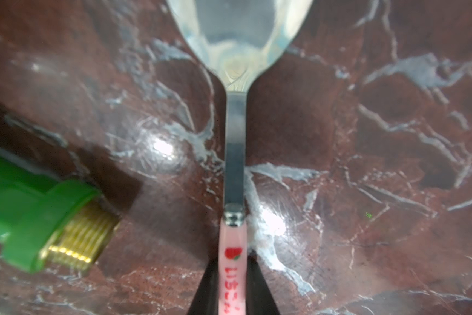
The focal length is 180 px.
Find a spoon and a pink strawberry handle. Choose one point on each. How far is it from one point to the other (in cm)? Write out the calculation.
Spoon: at (238, 34), depth: about 5.0 cm
Pink strawberry handle: at (234, 294), depth: about 8.1 cm
Gap across the image: about 8.6 cm
Depth gap = 8.1 - 5.0 = 3.1 cm
Total distance = sqrt(gap across the image^2 + depth gap^2) = sqrt(8.6^2 + 3.1^2) = 9.1 cm
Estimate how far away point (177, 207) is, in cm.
7.7
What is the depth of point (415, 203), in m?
0.077
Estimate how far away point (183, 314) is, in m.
0.116
